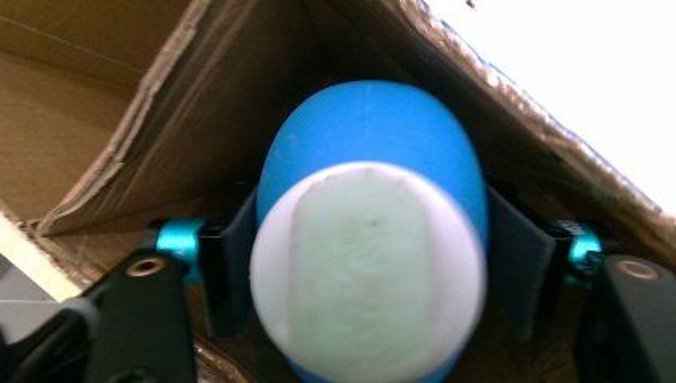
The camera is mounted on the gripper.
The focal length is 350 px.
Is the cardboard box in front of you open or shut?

The cardboard box is open.

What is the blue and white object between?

The two black gripper fingers.

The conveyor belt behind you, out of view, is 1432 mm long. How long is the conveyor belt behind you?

The conveyor belt is 1432 mm long.

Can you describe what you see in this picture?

A blue object with a rounded white end sits between two black gripper fingers, with brown cardboard around it.

What's the depth to the white cap at pixel (367, 264)?

roughly 66 mm

